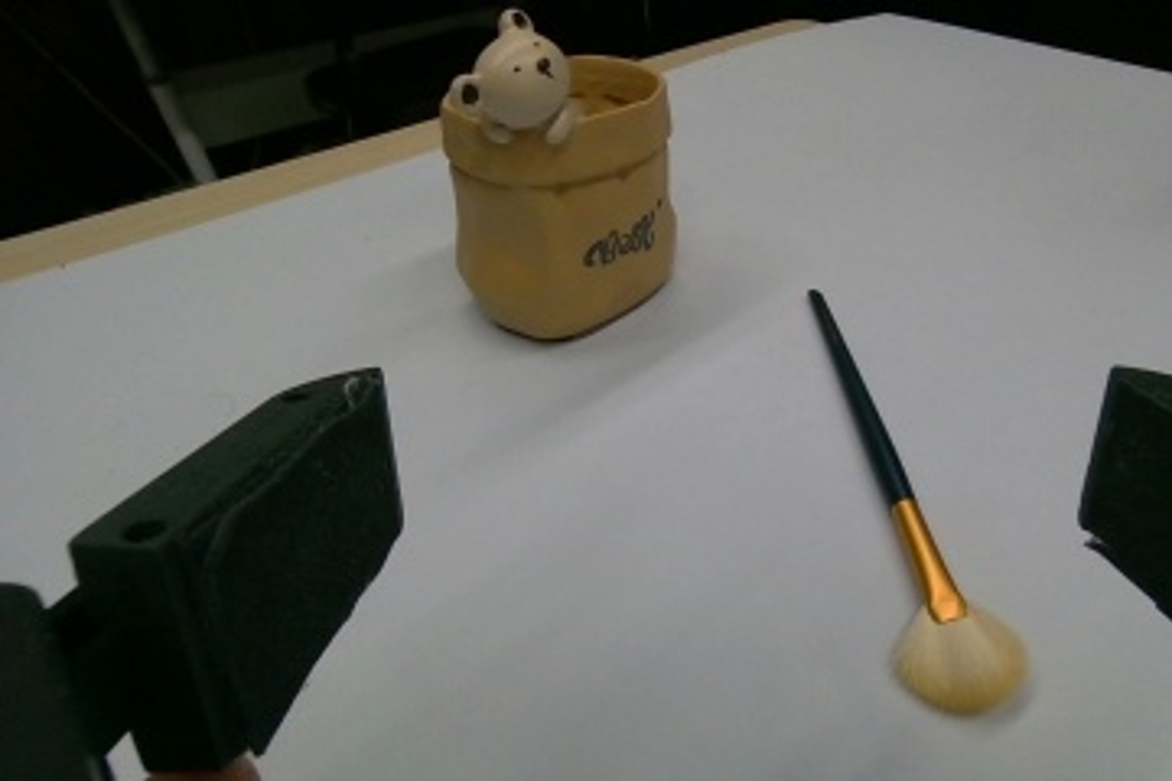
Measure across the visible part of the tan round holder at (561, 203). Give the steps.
Physical size ≈ 7.2 cm
Edges: (457, 209), (664, 186)
Size in pixels = √((664 - 457)² + (209 - 186)²) = 208 px
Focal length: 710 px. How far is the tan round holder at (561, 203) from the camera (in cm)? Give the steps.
Depth = focal length · physical size / size in pixels = 710 · 7.2 / 208 = 24.6 cm
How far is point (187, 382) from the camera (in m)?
0.245
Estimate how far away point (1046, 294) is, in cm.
27.8
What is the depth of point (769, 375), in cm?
24.3
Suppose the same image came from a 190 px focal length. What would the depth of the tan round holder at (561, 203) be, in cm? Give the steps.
Depth = focal length · physical size / size in pixels = 190 · 7.2 / 208 = 6.6 cm
